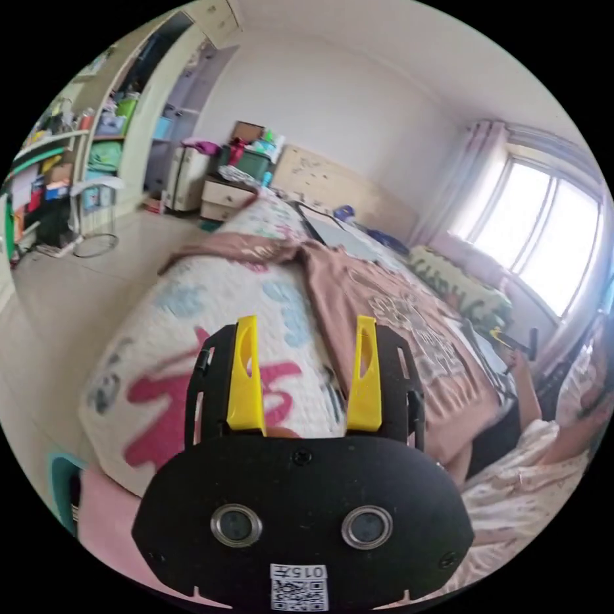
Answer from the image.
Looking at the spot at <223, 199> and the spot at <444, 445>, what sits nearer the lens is the spot at <444, 445>.
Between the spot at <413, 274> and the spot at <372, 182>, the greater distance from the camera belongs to the spot at <372, 182>.
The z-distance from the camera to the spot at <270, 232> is 1.03 metres.
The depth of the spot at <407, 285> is 1.21 metres.
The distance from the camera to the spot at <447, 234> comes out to 2.18 metres.
